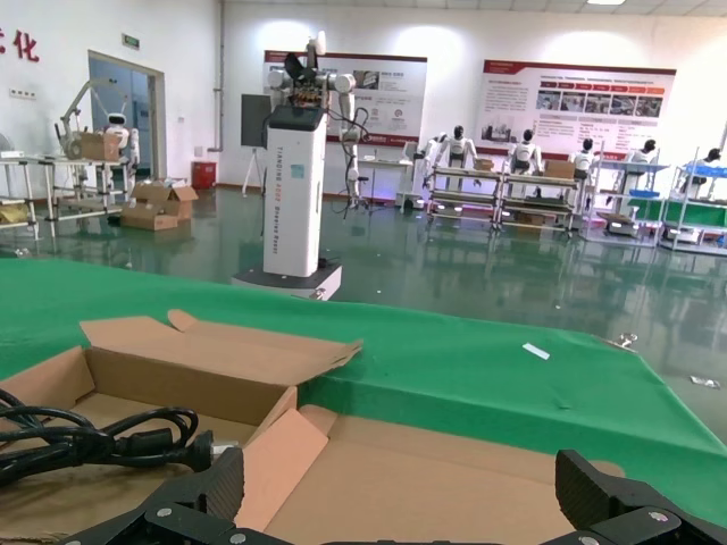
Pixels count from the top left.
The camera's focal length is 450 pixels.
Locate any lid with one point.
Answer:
column 454, row 466
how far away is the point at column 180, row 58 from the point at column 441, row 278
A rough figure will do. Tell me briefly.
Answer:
I get 17 feet.
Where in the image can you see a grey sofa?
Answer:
I'd need a view that shows the grey sofa, and this one doesn't.
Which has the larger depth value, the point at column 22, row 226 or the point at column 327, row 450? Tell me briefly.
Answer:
It's the point at column 22, row 226.
